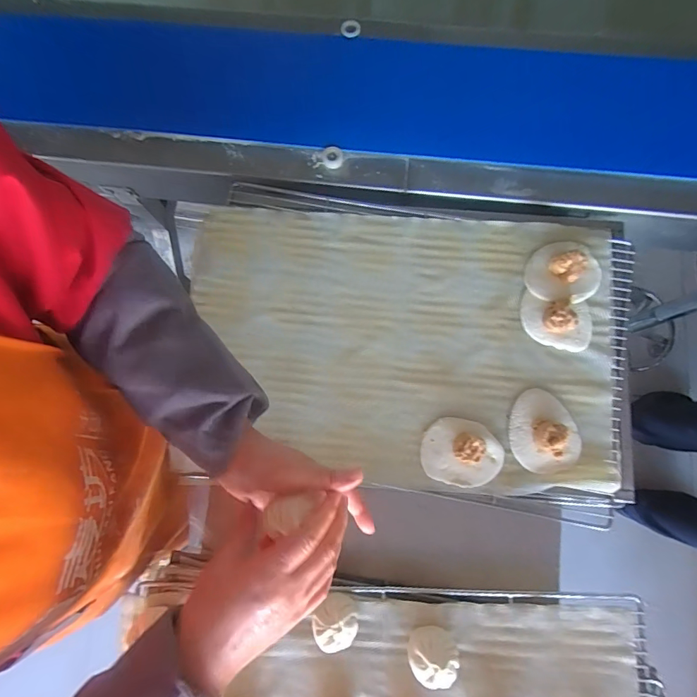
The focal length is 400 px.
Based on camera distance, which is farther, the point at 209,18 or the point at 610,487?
the point at 209,18

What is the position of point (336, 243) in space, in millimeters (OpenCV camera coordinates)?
(-18, -156, 597)

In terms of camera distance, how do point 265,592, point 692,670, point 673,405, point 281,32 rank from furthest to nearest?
point 692,670 > point 673,405 > point 281,32 > point 265,592

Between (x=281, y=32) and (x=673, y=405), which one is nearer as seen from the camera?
(x=281, y=32)

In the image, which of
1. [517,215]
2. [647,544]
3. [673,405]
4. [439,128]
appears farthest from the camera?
[647,544]

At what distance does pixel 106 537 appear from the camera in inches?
13.06

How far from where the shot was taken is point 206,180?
65.5 cm

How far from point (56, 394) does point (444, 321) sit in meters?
0.46

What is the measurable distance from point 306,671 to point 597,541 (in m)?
1.53

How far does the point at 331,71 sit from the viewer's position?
0.76 m

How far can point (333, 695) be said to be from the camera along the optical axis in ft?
1.51

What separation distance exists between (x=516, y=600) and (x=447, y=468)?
16.3 centimetres

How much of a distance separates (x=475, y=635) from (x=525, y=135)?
872mm

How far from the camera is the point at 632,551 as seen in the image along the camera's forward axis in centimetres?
148.6

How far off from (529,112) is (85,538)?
93.2 centimetres

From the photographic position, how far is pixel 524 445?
53.3 cm

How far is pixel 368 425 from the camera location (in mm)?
553

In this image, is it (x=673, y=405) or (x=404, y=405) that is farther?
(x=673, y=405)

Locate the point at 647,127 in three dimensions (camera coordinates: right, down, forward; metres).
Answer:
(0.529, -0.391, 0.712)

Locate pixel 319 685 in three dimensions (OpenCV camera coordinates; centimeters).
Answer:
(-3.4, 38.7, 46.3)

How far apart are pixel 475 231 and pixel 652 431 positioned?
0.89 metres

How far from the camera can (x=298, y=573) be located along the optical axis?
0.31m

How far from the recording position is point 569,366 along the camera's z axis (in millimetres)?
550
